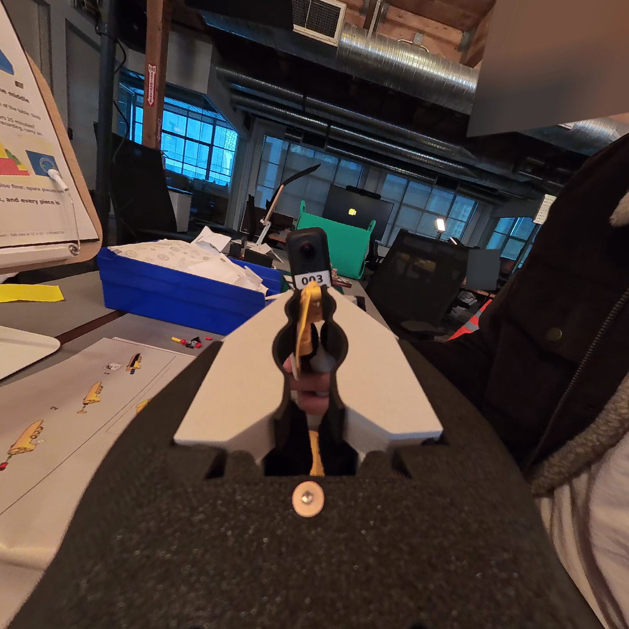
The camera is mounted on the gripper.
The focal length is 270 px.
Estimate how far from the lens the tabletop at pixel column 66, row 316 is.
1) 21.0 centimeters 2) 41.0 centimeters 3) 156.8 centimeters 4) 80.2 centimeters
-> 2)
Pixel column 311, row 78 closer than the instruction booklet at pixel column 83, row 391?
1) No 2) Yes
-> 1)
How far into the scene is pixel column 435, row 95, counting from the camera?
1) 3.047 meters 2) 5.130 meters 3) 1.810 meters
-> 1)
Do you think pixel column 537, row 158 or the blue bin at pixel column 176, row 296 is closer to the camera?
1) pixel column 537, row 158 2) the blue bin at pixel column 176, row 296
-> 2)
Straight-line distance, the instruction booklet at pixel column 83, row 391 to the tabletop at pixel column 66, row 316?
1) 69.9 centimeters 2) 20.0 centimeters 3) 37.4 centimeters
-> 2)
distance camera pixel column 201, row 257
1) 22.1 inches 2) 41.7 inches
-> 1)
